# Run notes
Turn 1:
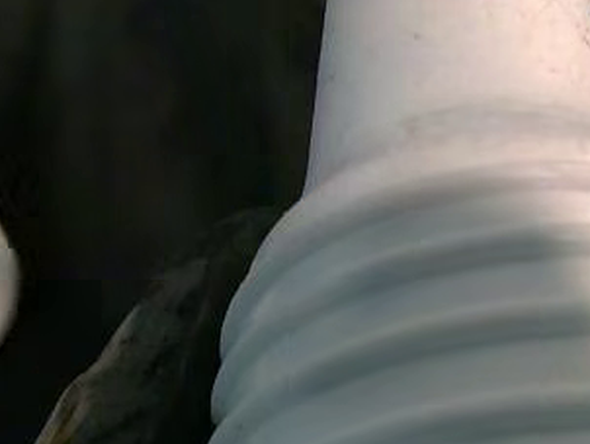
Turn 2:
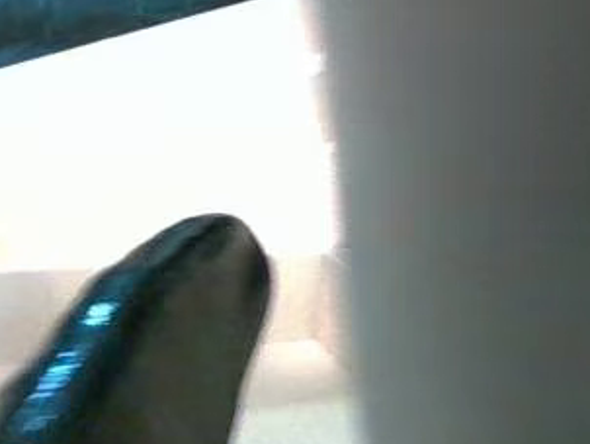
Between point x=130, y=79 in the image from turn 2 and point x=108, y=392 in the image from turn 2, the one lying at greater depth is point x=130, y=79 in the image from turn 2.
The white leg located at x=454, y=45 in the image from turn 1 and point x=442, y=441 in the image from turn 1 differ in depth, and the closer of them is point x=442, y=441 in the image from turn 1.
